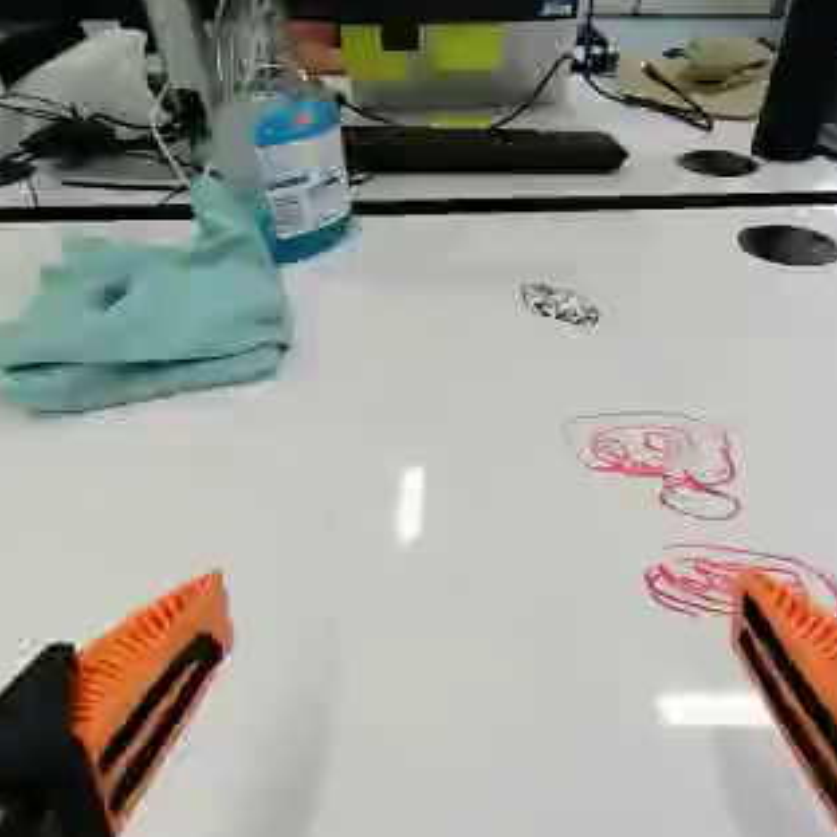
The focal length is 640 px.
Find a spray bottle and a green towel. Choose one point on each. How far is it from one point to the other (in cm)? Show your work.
Spray bottle: at (277, 103), depth ≈ 49.2 cm
Green towel: at (130, 323), depth ≈ 40.9 cm
Gap across the image ≈ 19.9 cm
Depth gap = 49.2 - 40.9 = 8.3 cm
Distance = sqrt(gap across the image^2 + depth gap^2) = sqrt(19.9^2 + 8.3^2) = 21.6 cm
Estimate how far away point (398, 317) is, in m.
0.484
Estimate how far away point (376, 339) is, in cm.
45.9
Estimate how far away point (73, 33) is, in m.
0.674
